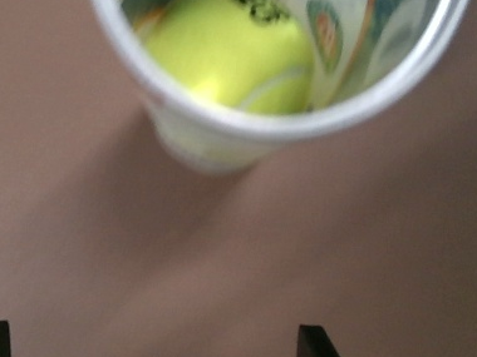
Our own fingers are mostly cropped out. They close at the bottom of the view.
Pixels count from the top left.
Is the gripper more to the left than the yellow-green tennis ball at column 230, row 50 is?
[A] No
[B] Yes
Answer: B
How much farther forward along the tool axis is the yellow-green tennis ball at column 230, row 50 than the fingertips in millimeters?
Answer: 21 mm.
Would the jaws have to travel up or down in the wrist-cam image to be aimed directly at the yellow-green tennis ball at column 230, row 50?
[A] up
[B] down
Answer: A
